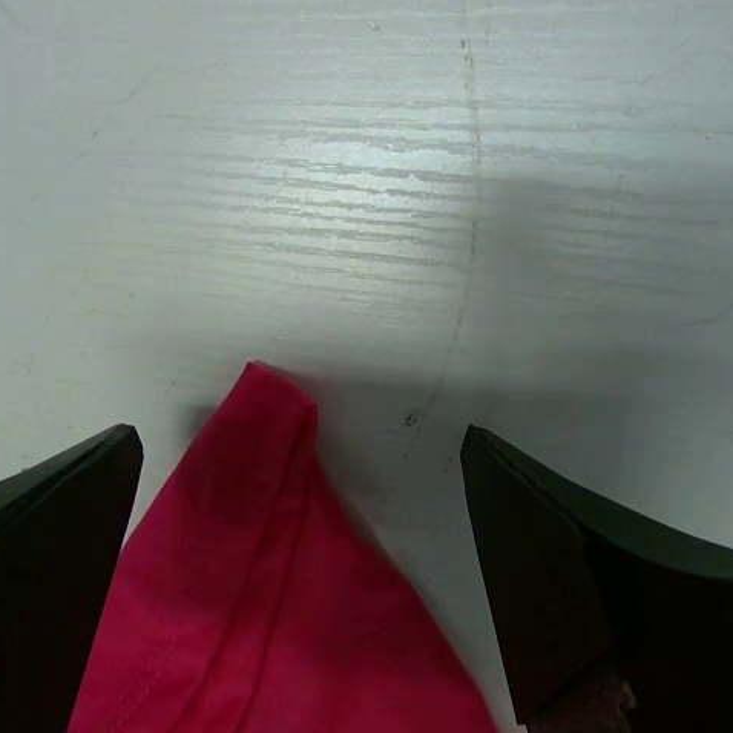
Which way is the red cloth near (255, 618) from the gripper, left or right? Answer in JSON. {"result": "left"}
